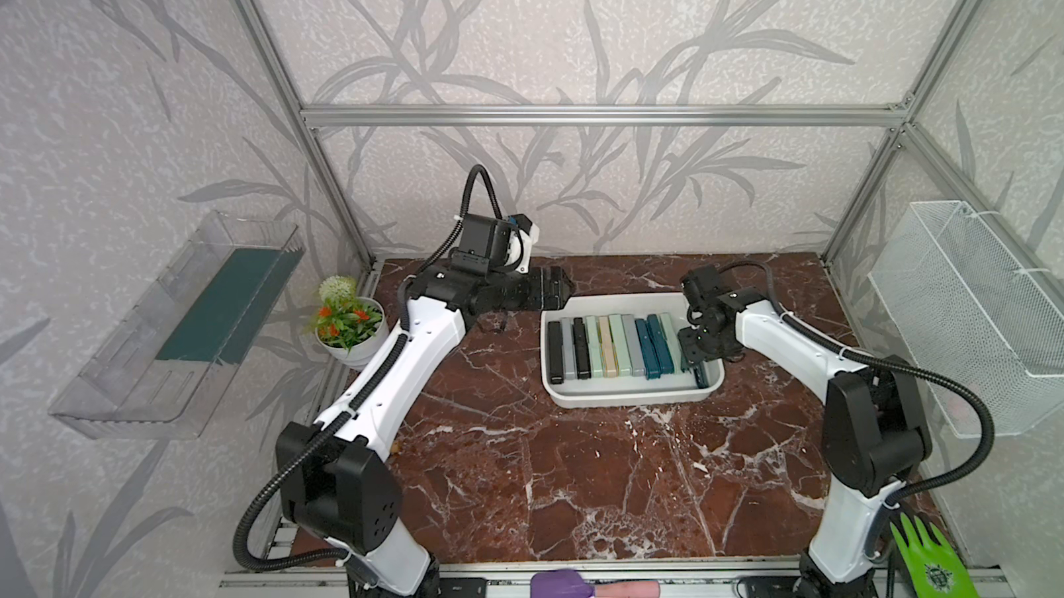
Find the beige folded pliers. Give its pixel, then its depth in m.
(610, 366), 0.991 m
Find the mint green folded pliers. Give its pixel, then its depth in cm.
(595, 360), 99.9 cm
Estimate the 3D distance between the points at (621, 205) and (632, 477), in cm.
61.4
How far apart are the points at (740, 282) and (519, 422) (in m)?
0.63
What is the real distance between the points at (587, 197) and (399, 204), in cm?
44.0
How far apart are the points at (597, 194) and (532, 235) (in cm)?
42.2
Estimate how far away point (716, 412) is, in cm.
96.7
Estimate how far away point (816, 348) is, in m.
0.57
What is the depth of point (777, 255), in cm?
124.0
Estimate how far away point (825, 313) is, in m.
1.13
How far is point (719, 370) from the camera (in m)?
0.94
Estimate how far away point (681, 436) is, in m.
0.93
